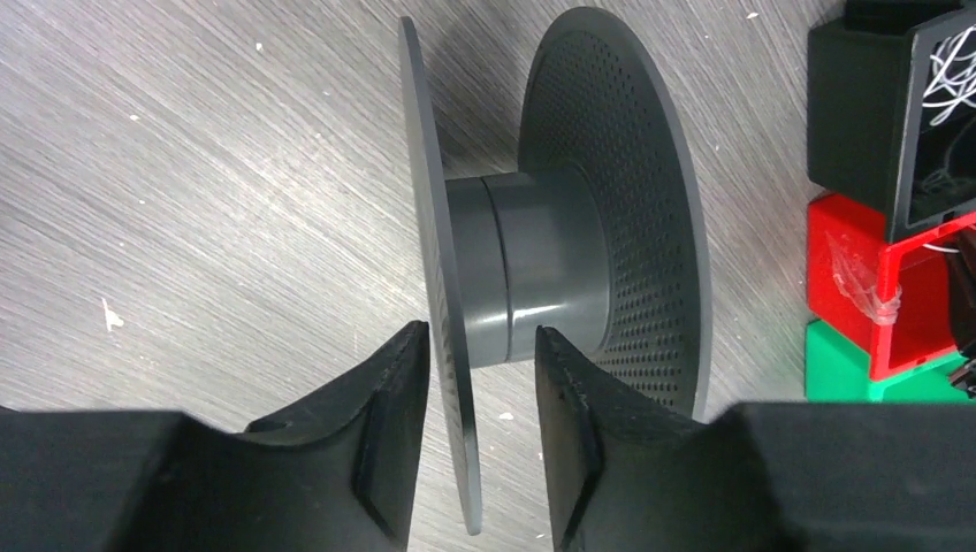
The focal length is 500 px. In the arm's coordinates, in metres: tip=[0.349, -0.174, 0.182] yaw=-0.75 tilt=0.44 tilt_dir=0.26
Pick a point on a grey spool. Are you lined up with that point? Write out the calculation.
Grey spool: at (564, 246)
Going straight down, the gripper lands at: (458, 285)
Error right in the picture: about 0.040 m
Error up in the picture: about 0.010 m
Picture right, in the arm's axes = (cos(yaw), sin(yaw)) = (cos(-0.75), sin(-0.75)) = (0.732, -0.682)
Picture up, in the arm's axes = (-sin(yaw), cos(yaw)) = (0.682, 0.732)
Move = error right * picture right + error up * picture up = 0.040 * (0.732, -0.682) + 0.010 * (0.682, 0.732) = (0.036, -0.020) m
New position = tip + move = (0.349, -0.174) + (0.036, -0.020) = (0.385, -0.194) m
Distance to move = sqrt(0.036^2 + (-0.020)^2) = 0.041 m
Lined up (within 0.02 m)? 0.041 >= 0.02, so no
